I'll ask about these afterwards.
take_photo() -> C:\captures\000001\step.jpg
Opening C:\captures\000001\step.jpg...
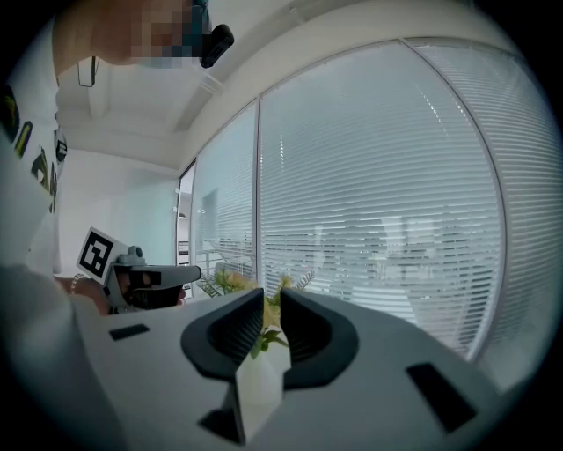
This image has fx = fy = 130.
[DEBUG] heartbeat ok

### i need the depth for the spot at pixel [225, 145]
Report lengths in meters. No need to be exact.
1.03 metres

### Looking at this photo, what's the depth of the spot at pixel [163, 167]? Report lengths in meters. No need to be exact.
1.77 metres

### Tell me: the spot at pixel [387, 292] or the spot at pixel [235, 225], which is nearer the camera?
the spot at pixel [387, 292]

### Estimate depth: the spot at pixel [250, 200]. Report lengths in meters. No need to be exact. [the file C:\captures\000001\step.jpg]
0.78 metres

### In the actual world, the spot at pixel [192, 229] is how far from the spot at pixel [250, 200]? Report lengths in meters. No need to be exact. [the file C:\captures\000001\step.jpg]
0.97 metres

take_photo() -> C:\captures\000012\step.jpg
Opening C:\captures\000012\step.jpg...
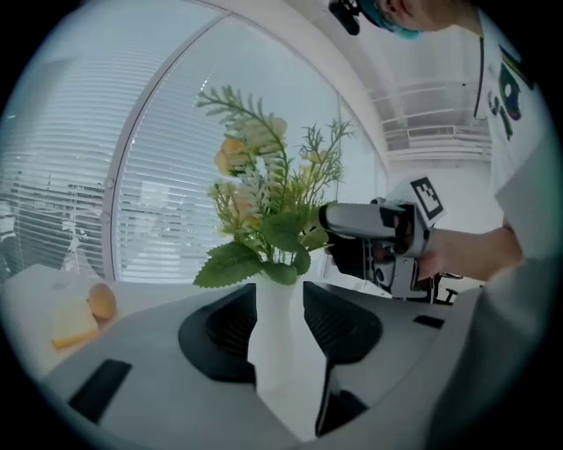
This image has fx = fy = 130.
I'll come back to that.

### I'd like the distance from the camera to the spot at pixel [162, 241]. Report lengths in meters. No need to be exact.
0.34 metres

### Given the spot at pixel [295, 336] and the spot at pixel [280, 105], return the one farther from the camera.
the spot at pixel [295, 336]

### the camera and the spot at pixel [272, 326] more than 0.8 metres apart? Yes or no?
no

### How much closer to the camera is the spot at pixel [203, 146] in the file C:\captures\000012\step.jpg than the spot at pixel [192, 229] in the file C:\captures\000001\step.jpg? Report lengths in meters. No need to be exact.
0.94 metres

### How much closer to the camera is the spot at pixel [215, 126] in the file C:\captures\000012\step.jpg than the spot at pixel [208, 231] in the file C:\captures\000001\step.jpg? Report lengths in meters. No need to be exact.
0.69 metres

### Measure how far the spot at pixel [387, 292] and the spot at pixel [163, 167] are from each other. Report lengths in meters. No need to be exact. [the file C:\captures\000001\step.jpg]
3.02 metres

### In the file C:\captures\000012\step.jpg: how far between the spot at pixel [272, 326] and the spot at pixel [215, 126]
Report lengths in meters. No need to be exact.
0.91 metres

